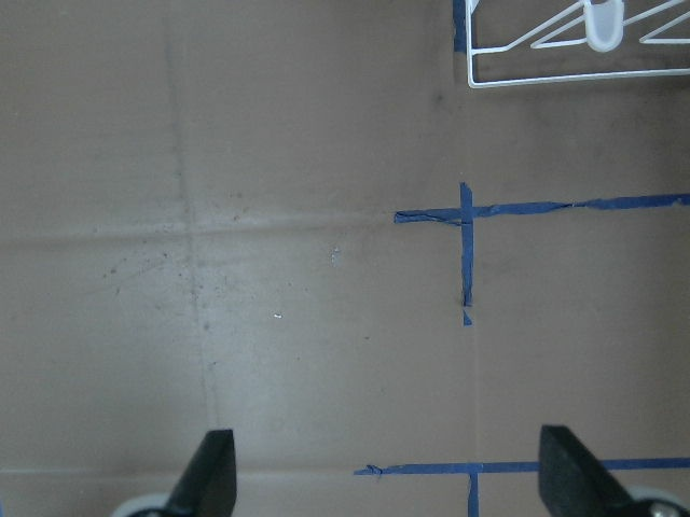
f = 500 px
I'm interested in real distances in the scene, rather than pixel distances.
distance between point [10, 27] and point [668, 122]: 58.1 cm.
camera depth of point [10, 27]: 44.6 cm.
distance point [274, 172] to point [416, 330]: 19.2 cm.
